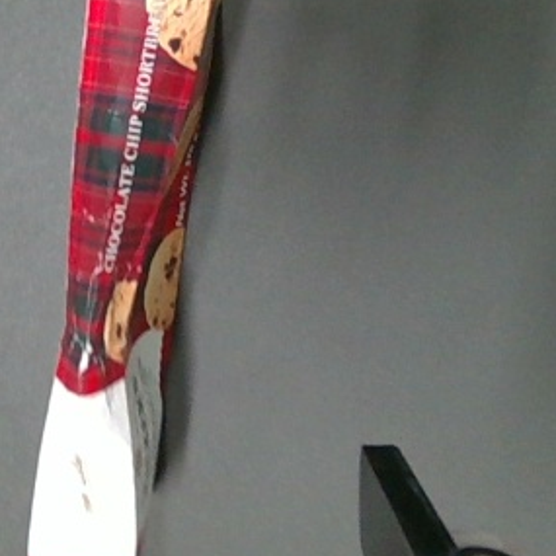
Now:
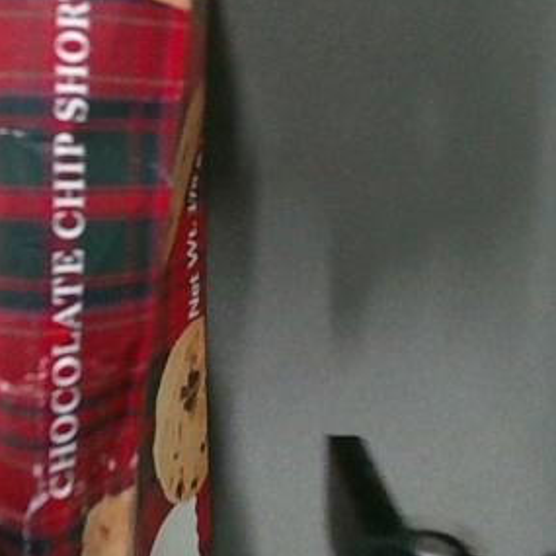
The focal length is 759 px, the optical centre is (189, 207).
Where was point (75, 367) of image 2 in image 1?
[123, 215]
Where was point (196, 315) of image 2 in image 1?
[180, 224]
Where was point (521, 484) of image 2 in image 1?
[359, 361]
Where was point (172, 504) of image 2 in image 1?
[149, 327]
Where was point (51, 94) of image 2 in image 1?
[132, 98]
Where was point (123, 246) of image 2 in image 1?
[151, 168]
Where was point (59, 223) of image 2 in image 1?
[127, 153]
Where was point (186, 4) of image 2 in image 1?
[195, 68]
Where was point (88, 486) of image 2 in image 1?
[119, 272]
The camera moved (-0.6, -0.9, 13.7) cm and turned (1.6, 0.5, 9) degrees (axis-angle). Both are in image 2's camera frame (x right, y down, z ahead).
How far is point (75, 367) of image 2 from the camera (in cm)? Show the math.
Match in image 1: (123, 215)
Lens distortion: small
With the camera's turn undone = (123, 215) rotated by (-1.6, -0.5, -9) degrees = (120, 247)
Shift in y = 247 - 367 = -120 px
Pixels from centre = 247 - 207 = 40 px
Depth = (focal length × move down - pixels from centre × move ahead) / shift = (759 × (-0.9) - 40 × 13.7) / (-120) = (-683.1 - 548) / (-120) = -1231.1 / (-120) = 10.3 cm
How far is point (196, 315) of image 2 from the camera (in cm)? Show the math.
Match in image 1: (180, 224)
Lens distortion: small
With the camera's turn undone = (180, 224) rotated by (-1.6, -0.5, -9) degrees = (178, 247)
Shift in y = 247 - 315 = -68 px
Pixels from centre = 247 - 207 = 40 px
Depth = (focal length × move down - pixels from centre × move ahead) / shift = (759 × (-0.9) - 40 × 13.7) / (-68) = (-683.1 - 548) / (-68) = -1231.1 / (-68) = 18.1 cm
